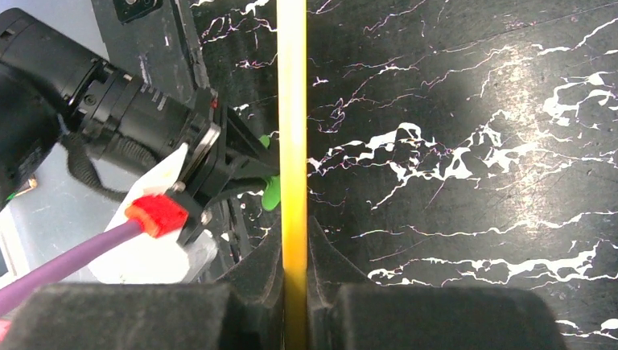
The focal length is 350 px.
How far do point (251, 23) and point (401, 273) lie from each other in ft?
0.971

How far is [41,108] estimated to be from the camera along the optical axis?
16.5cm

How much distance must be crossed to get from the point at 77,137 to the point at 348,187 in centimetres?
23.6

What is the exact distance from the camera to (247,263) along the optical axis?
92 millimetres

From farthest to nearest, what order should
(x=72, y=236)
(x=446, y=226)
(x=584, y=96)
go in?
(x=72, y=236) → (x=446, y=226) → (x=584, y=96)

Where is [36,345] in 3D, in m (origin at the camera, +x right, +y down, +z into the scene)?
(-0.024, 0.015, 0.030)

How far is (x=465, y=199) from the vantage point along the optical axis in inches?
12.18

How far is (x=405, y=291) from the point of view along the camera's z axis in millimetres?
34

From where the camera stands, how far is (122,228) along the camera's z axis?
0.124 metres

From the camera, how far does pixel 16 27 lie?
0.579ft

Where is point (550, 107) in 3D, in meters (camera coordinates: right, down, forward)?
(0.185, -0.052, 0.270)

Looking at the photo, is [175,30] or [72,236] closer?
[175,30]

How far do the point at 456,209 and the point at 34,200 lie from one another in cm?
67.9

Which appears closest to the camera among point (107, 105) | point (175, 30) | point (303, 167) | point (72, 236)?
point (303, 167)

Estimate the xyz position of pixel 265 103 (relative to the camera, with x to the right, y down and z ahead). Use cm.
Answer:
(-4.7, -7.6, 37.1)

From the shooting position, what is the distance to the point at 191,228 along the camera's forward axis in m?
0.152

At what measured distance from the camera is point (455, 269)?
32.6 cm

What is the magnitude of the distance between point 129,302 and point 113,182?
53.3 centimetres

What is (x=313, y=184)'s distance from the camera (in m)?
0.367

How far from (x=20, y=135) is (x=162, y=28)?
30.4cm

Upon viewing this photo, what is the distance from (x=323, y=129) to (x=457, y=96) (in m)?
0.124

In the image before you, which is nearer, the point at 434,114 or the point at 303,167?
the point at 303,167

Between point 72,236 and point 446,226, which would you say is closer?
point 446,226
